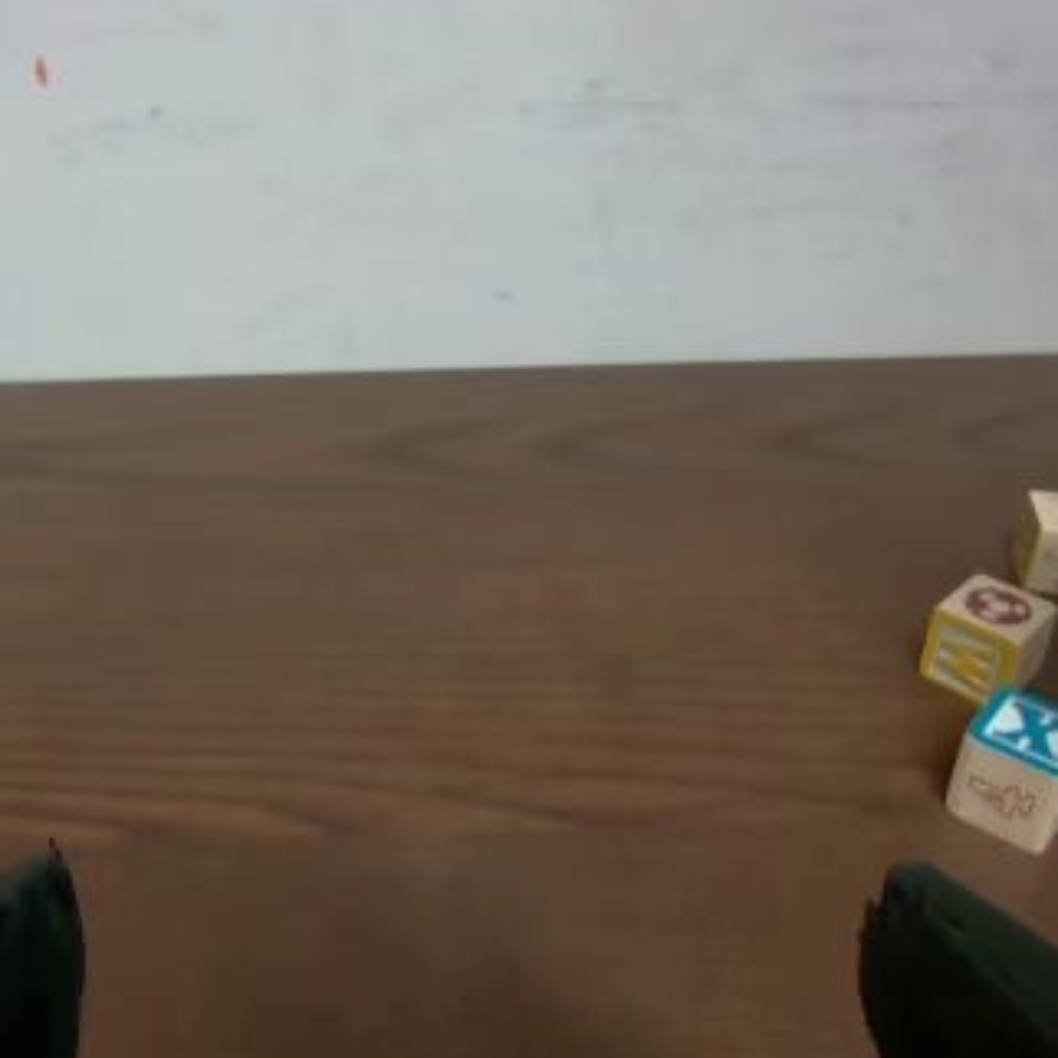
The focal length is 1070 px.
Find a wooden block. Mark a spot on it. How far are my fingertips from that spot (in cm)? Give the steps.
Where the fingertips would meet: at (464, 915), depth ≈ 9.5 cm
Wooden block: at (987, 632), depth ≈ 34.5 cm
Ahead = object depth - fingertip depth = 34.5 - 9.5 = 25.0 cm
Right of the fingertips ≈ 16.7 cm
Down from the fingertips ≈ -0.3 cm
Distance = sqrt(ahead^2 + right^2 + down^2) = sqrt(25.0^2 + 16.7^2 + (-0.3)^2) = 30.1 cm
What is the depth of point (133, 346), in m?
0.60
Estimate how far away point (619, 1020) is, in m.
0.26
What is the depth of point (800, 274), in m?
0.58
